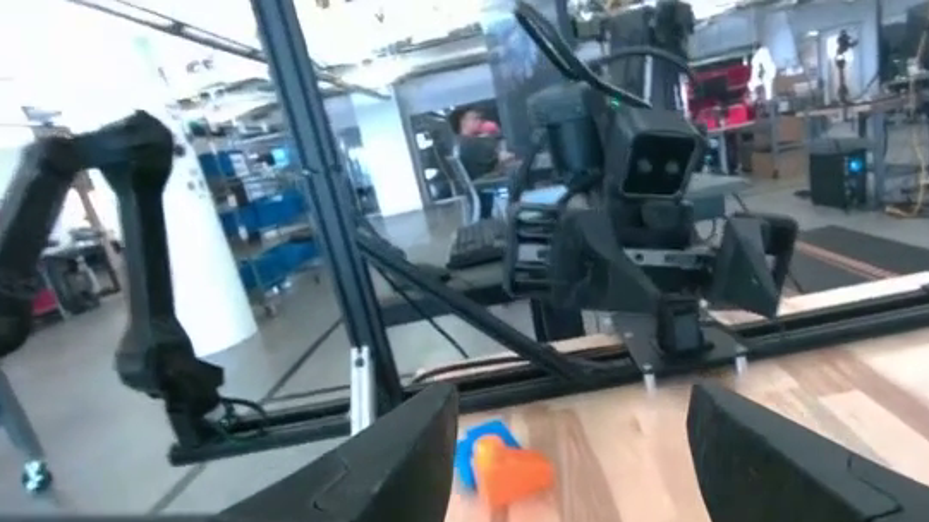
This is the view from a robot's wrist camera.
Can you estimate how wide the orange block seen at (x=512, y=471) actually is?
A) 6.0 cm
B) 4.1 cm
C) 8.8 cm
A)
